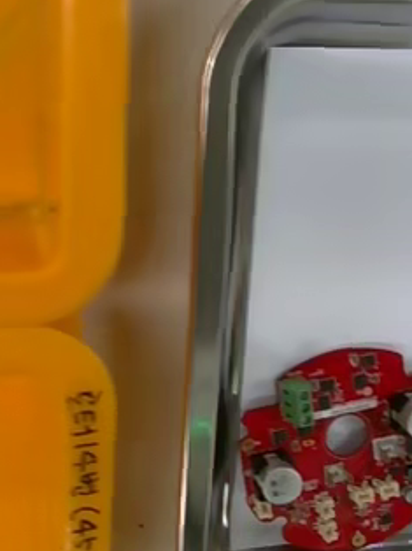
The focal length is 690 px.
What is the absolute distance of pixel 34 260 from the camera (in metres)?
0.192

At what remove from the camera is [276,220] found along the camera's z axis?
265 millimetres

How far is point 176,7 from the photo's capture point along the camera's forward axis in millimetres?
236

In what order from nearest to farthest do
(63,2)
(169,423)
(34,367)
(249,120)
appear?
(63,2) < (34,367) < (249,120) < (169,423)

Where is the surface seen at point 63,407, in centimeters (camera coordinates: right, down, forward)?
(-4.1, 3.8, 19.4)

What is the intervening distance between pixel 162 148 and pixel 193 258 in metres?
0.045

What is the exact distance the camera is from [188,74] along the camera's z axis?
24.4 cm

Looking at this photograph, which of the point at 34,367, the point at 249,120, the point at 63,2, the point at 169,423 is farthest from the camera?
the point at 169,423

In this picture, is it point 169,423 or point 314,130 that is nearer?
point 314,130

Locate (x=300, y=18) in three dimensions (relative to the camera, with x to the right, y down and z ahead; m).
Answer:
(0.029, -0.080, 0.225)

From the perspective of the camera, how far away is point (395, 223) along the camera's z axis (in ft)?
0.913

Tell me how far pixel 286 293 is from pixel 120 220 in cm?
10.9

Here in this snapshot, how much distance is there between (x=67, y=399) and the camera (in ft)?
0.637

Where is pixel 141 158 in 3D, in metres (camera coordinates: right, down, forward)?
(-0.023, -0.042, 0.248)

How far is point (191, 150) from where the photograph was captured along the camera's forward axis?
252mm

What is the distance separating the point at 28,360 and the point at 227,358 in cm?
10.1

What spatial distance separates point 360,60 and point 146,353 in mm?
132

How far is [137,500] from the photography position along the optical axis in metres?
0.290

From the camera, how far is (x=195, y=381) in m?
0.243

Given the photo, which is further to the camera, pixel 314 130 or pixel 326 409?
pixel 326 409

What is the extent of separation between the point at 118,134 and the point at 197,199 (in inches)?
2.18

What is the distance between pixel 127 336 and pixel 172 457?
0.195ft

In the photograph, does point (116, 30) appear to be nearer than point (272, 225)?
Yes
